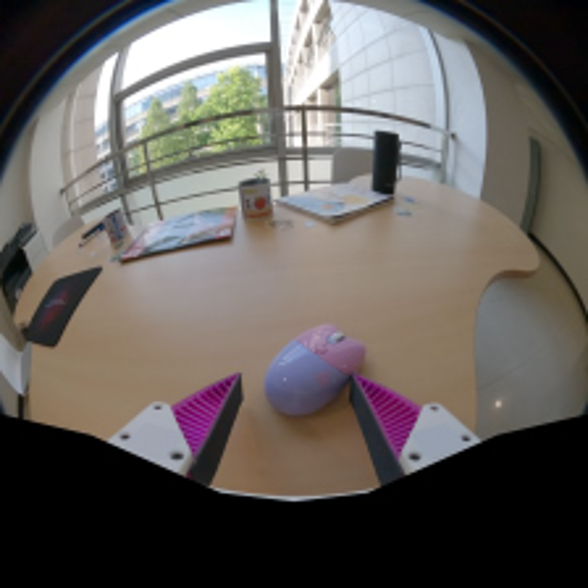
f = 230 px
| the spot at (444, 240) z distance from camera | 16.3 inches. |
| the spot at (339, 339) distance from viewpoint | 7.5 inches. |
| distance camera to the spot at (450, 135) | 50.8 inches. |
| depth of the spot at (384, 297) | 11.3 inches. |
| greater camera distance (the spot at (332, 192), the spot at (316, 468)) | The spot at (332, 192). |
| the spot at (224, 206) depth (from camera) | 70.2 inches. |
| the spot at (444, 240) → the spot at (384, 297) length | 10.8 inches. |
